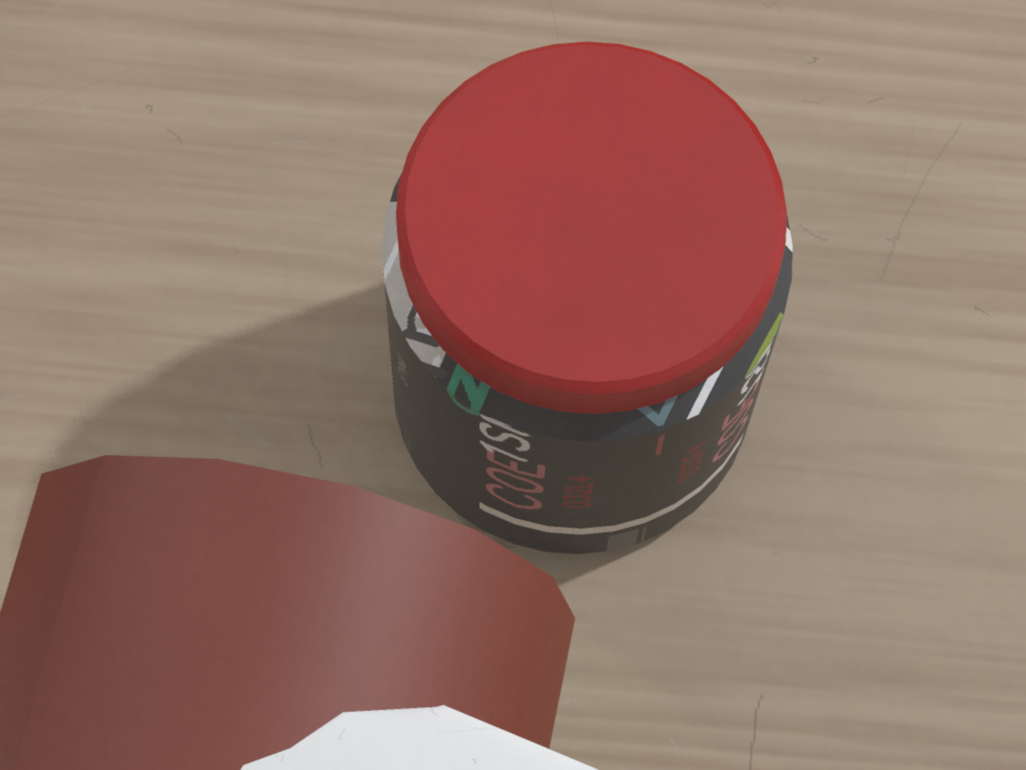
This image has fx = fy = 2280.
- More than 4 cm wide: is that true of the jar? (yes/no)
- yes
